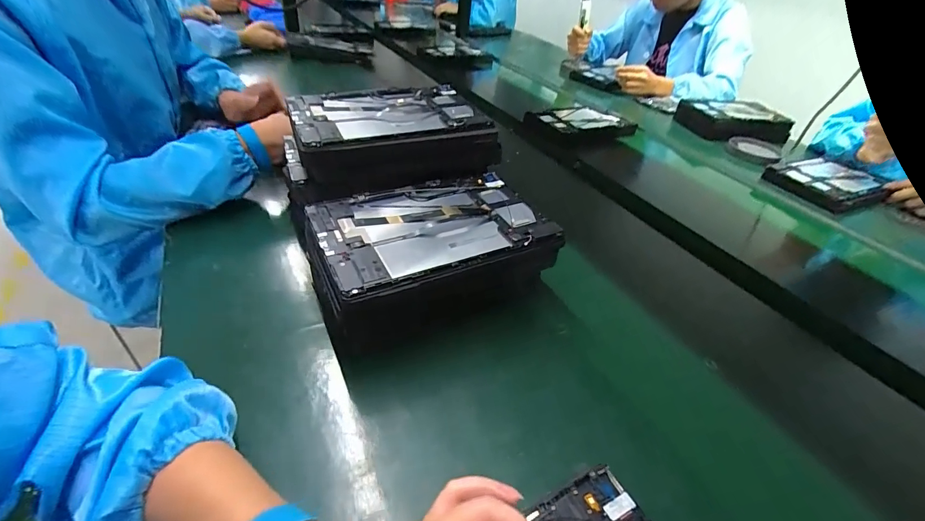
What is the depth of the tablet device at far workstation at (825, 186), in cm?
88.4
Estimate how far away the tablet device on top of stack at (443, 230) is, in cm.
42.5
